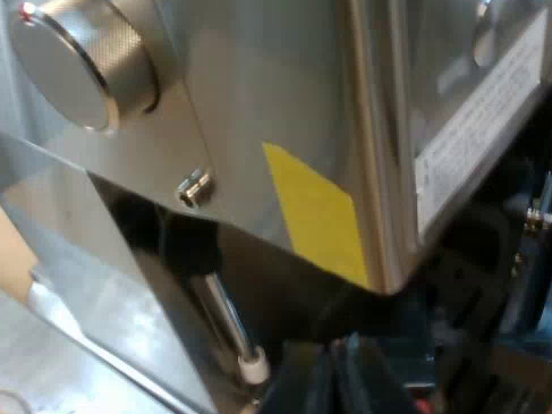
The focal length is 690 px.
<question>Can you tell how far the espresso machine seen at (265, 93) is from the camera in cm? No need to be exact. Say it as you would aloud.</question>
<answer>Sixteen centimetres</answer>
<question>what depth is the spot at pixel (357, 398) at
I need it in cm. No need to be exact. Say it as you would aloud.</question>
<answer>Nine centimetres</answer>
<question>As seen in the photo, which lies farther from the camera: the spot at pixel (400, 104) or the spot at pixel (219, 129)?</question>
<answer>The spot at pixel (219, 129)</answer>
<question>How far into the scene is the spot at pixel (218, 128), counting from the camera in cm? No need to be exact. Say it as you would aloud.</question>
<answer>Eighteen centimetres</answer>
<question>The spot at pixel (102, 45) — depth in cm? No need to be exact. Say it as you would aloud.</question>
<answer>Seventeen centimetres</answer>
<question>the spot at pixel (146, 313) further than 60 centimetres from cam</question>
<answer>No</answer>
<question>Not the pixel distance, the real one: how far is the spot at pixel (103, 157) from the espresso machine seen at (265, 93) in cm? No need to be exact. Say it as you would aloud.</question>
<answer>Ten centimetres</answer>
